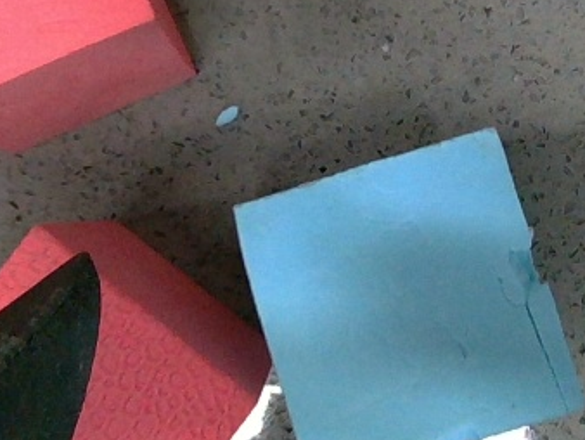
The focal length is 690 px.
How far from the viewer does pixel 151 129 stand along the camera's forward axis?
200 millimetres

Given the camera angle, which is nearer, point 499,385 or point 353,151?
point 499,385

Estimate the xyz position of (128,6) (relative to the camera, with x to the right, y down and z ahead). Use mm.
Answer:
(-34, -44, 141)

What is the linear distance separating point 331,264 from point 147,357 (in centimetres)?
4.1

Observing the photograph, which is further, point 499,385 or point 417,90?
point 417,90

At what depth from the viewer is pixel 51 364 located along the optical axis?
0.285 ft

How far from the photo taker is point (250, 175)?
19.9 centimetres

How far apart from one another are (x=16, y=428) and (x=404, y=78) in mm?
150

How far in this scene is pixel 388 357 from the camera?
141 millimetres

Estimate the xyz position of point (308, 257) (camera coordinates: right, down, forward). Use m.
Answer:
(0.003, 0.007, 0.141)

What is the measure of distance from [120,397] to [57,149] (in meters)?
0.088

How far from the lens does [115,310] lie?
14.0 cm

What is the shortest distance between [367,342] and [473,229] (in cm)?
3.1

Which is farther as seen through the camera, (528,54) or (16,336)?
(528,54)

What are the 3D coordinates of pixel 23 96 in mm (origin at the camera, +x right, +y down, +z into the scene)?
(-60, -28, 155)

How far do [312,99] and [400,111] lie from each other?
26mm

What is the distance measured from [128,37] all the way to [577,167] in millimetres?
132

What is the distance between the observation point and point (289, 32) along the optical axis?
20.1 centimetres

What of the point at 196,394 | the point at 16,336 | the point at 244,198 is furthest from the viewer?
the point at 244,198

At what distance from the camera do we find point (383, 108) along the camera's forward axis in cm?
20.0

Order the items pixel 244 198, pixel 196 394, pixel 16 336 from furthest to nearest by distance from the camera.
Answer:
pixel 244 198 > pixel 196 394 > pixel 16 336

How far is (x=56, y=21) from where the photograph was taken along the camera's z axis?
141mm

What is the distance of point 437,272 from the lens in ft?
0.463
